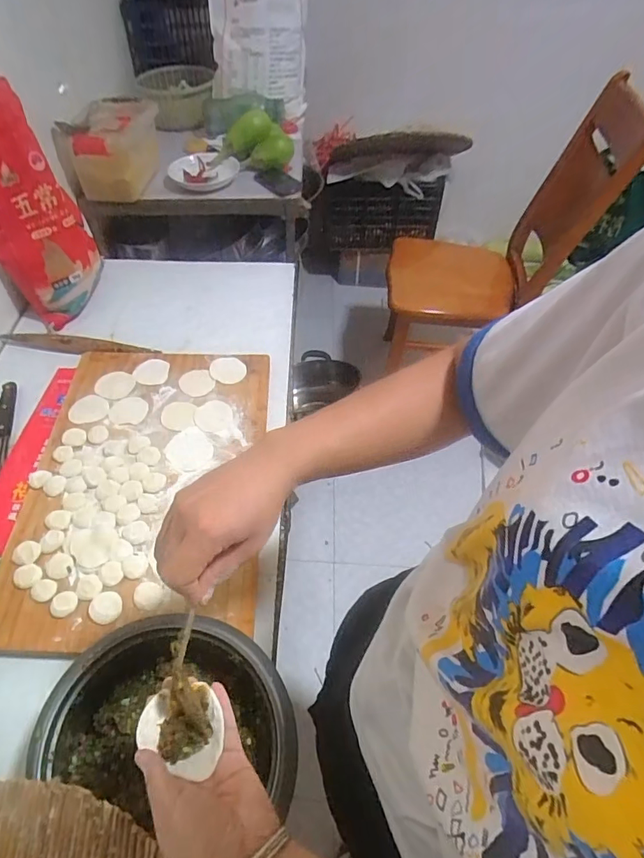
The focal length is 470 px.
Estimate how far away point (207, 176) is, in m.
1.34
